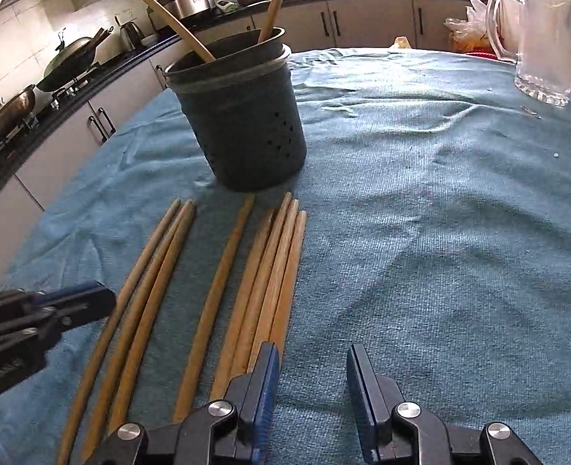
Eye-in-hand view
What's the camera depth reading for the dark perforated utensil holder seen at (246, 129)? Report lengths in centimeters. Answer in JSON.
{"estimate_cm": 18.3}

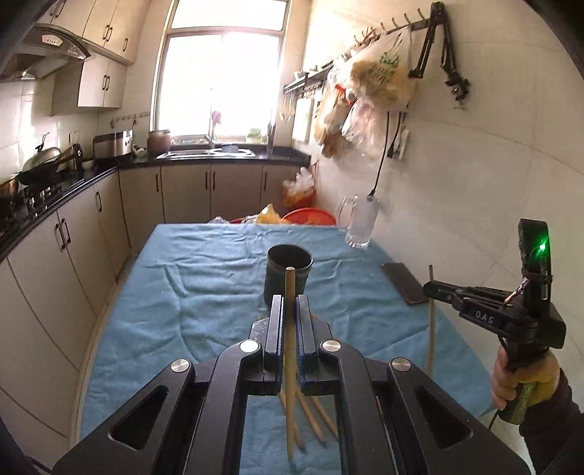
What's the camera depth reading for the point at (144, 314)? Report lengths in centimeters. Answer in JSON.
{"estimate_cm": 33.1}

